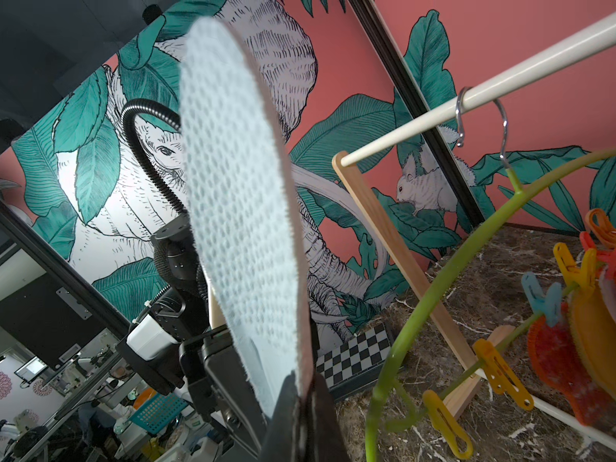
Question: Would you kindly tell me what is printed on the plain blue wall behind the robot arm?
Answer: The wall isn't plain blue; it's pink with leaves and animals

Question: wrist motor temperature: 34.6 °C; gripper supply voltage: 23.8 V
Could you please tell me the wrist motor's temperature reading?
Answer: The wrist motor temperature reads 34.6 °C.

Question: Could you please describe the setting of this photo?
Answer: It looks like an indoor workspace with a robot arm, a clothes rail and a large decorative mural.

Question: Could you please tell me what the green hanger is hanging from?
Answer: A pale horizontal rail

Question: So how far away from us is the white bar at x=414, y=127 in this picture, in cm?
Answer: 24.4

